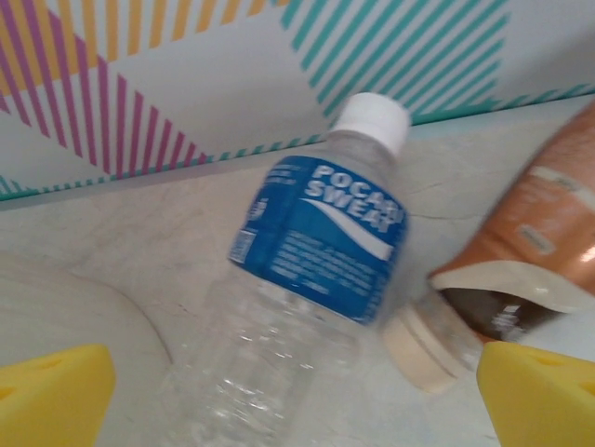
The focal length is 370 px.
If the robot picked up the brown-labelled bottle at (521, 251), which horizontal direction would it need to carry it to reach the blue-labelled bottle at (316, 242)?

Left.

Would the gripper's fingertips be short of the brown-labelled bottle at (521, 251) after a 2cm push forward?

Yes.

